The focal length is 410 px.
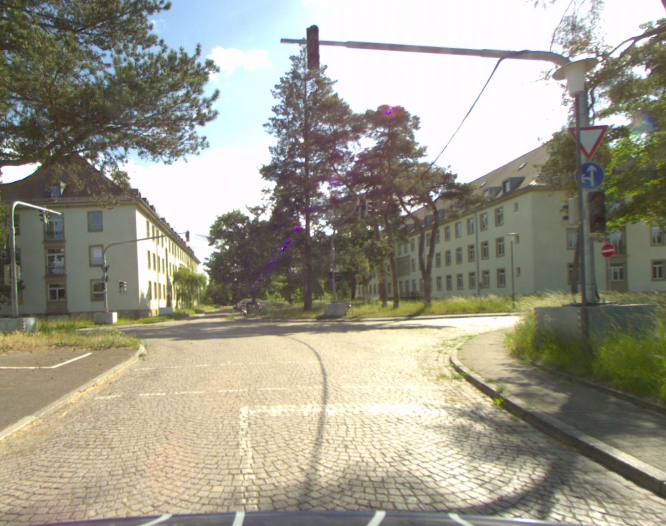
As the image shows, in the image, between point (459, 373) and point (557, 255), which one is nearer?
point (459, 373)

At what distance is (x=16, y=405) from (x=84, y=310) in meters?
36.7

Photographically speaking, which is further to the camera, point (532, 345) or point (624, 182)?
point (624, 182)

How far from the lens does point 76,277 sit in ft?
122

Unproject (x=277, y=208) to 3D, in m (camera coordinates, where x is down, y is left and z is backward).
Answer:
(-4.57, 4.98, -35.60)

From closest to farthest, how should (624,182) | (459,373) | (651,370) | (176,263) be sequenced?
(651,370)
(459,373)
(624,182)
(176,263)

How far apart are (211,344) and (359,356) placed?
632cm

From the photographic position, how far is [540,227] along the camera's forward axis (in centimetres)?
4815

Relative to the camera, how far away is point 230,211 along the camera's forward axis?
51.7 meters

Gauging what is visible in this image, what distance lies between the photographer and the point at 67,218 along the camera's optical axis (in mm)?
37479

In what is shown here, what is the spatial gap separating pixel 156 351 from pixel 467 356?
963cm

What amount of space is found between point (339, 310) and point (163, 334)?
14258mm

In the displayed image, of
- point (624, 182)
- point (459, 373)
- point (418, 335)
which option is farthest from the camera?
point (624, 182)

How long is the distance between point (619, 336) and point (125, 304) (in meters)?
39.0

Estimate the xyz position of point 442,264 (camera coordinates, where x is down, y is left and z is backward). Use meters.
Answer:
(0.55, -15.20, -66.57)

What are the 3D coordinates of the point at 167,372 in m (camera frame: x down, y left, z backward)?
(2.60, 3.94, -9.15)

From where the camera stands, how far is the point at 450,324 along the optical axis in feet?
76.3

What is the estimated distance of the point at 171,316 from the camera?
37.3 meters

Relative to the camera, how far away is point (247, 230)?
166ft

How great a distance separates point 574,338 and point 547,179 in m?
5.57

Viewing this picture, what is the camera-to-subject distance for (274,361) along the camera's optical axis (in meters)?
10.5

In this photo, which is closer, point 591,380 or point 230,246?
point 591,380

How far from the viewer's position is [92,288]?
37.4 meters
